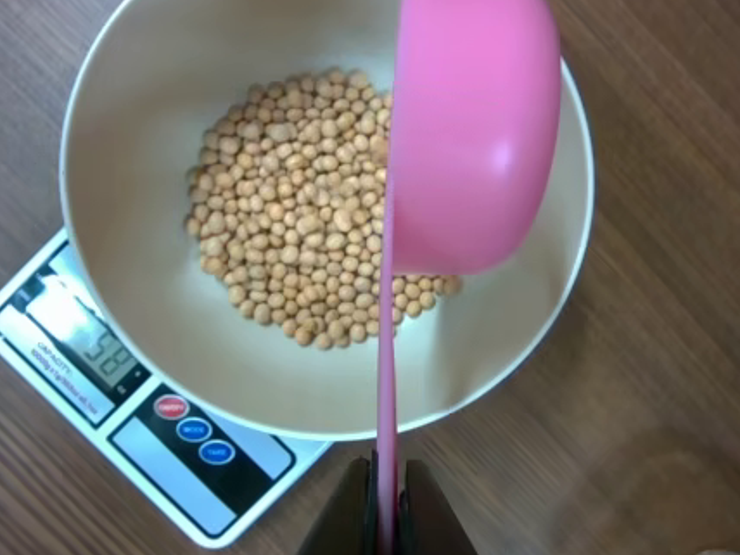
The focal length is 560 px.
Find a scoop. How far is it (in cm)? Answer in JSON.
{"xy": [476, 68], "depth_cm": 10.3}
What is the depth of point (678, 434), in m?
0.294
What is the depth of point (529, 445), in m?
0.285
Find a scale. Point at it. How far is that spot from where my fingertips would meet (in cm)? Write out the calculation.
Where the fingertips would meet: pixel (387, 487), depth: about 9.5 cm
Scale: pixel (211, 469), depth: about 25.0 cm
Ahead = object depth - fingertip depth = 25.0 - 9.5 = 15.5 cm
Right of the fingertips: about -7.9 cm
Down from the fingertips: about 4.9 cm
Total distance = sqrt(ahead^2 + right^2 + down^2) = sqrt(15.5^2 + (-7.9)^2 + 4.9^2) = 18.1 cm
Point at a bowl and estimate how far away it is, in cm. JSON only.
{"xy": [208, 33], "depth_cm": 20.1}
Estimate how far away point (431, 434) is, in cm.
27.9
